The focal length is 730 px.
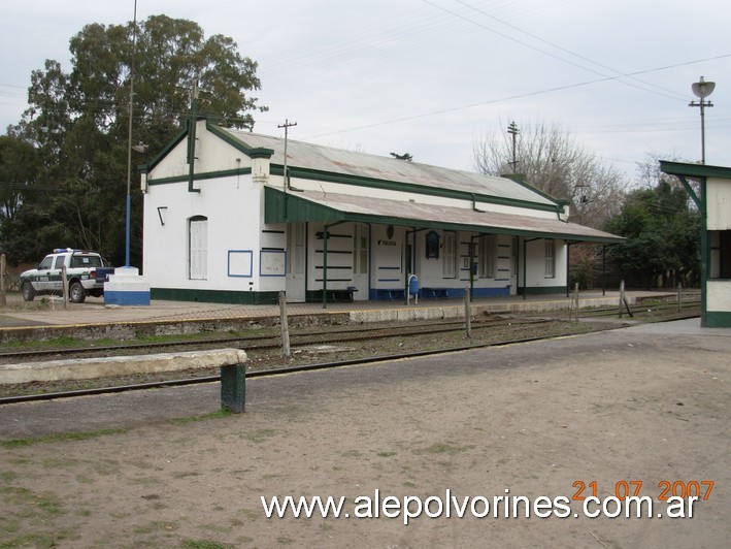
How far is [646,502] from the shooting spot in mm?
5526

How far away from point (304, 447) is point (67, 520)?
2.37 meters

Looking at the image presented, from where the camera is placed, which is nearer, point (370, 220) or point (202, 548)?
point (202, 548)

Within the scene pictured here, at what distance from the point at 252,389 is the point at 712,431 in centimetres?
531

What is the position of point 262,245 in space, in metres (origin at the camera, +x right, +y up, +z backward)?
(-3.38, 0.96, -23.91)

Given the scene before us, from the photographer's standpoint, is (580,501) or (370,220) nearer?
(580,501)

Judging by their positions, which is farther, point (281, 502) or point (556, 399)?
point (556, 399)

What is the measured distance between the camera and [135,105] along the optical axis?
4448cm

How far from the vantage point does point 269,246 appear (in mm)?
24143

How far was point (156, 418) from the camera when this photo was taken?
23.9 ft

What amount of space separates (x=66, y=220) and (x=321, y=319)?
30855 millimetres

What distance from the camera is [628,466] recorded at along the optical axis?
249 inches

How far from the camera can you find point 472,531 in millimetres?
4867

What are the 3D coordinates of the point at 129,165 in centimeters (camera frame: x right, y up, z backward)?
(-1099, 506, -3391)

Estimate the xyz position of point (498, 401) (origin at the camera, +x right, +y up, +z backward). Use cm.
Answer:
(159, -152, -870)

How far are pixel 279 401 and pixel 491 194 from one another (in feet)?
90.6

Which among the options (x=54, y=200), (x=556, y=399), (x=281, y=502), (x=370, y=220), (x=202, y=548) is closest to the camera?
(x=202, y=548)

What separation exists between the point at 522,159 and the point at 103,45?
32.6 m

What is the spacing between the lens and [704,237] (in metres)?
18.9

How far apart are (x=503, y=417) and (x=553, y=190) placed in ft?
175

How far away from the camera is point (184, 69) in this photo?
1809 inches

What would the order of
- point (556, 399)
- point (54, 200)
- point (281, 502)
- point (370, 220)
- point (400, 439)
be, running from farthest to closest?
point (54, 200) → point (370, 220) → point (556, 399) → point (400, 439) → point (281, 502)

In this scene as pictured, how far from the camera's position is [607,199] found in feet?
204
